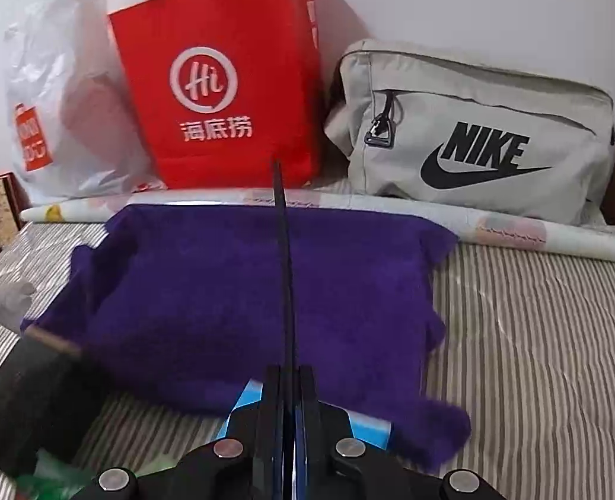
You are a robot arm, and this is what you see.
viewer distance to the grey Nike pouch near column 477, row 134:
33 centimeters.
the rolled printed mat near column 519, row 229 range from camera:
33 centimeters.
